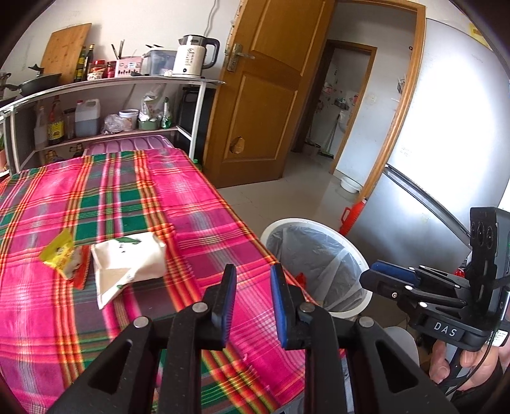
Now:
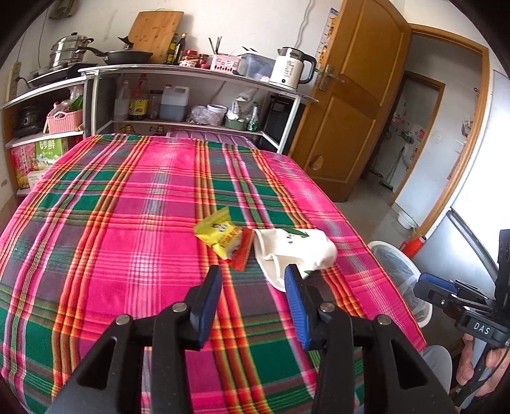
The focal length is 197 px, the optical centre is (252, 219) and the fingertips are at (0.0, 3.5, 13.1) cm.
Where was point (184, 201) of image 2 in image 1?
[53, 228]
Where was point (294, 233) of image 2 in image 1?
[125, 241]
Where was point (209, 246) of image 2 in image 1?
[56, 269]
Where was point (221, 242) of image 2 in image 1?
[59, 265]
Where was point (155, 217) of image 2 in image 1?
[31, 249]
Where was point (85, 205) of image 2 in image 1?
out of view
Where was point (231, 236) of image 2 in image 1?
[65, 258]
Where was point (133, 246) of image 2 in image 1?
[18, 279]
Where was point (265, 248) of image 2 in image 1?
[101, 263]
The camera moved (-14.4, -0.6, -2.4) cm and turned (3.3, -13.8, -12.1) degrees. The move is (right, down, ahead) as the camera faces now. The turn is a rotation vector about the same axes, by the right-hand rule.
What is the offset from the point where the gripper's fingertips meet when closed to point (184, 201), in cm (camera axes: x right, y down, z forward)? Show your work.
Match in image 1: (53, 228)
Lens distortion: too large to triangulate
Estimated depth ≈ 26.1 cm
Right of the camera ≈ -9.4 cm
Down from the camera ≈ -2.4 cm
Offset = (right, down, depth) - fingertips = (-9.4, -2.4, 26.1) - (0.0, 3.5, 13.1) = (-9.4, -5.9, 13.0) cm
Between the fingers? no
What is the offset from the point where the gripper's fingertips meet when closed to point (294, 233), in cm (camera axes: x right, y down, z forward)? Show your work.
Match in image 1: (125, 241)
Lens distortion: too large to triangulate
Estimated depth ≈ 23.0 cm
Right of the camera = (x - centre x) * depth / focal length = (294 - 252) * 23.0 / 197 = 4.9 cm
Down from the camera = (y - centre y) * depth / focal length = (233 - 219) * 23.0 / 197 = 1.6 cm
Offset = (right, down, depth) - fingertips = (4.9, 1.6, 23.0) - (0.0, 3.5, 13.1) = (4.9, -1.9, 9.9) cm
Between the fingers? no
